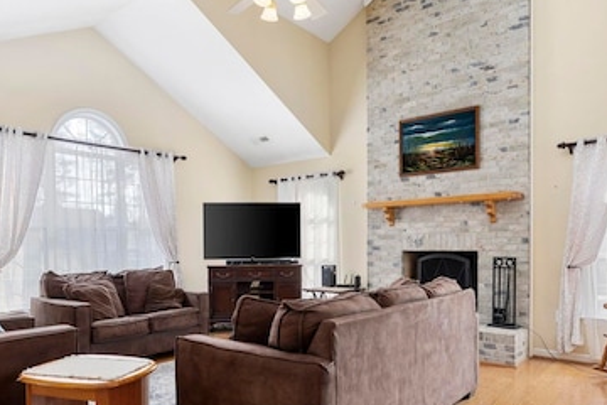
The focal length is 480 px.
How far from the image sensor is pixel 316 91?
277 inches

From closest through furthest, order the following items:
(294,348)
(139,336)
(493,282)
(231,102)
(294,348) → (139,336) → (493,282) → (231,102)

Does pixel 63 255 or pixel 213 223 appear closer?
pixel 63 255

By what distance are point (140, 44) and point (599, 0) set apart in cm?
506

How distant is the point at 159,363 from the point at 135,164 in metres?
2.78

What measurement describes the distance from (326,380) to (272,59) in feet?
16.0

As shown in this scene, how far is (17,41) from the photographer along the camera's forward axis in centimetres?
523

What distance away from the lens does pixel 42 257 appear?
5269mm

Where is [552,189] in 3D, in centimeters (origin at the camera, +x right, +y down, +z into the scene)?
(265, -11, 529)

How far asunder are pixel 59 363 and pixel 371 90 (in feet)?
17.7

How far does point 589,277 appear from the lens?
16.3 feet

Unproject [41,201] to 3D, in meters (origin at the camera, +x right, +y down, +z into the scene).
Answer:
(-3.01, 0.01, 5.32)

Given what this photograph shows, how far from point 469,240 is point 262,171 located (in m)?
3.62

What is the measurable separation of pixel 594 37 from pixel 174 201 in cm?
525

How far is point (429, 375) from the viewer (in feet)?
10.0

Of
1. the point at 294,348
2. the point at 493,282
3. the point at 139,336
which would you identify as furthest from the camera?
the point at 493,282

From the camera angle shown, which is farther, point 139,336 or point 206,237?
point 206,237

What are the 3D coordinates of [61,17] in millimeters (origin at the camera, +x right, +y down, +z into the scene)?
(-2499, -1869, 4975)

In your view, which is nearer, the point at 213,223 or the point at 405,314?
the point at 405,314

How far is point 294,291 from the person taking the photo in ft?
21.7

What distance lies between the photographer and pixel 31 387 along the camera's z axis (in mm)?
2469

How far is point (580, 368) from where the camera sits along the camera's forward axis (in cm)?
472

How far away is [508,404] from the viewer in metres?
3.67
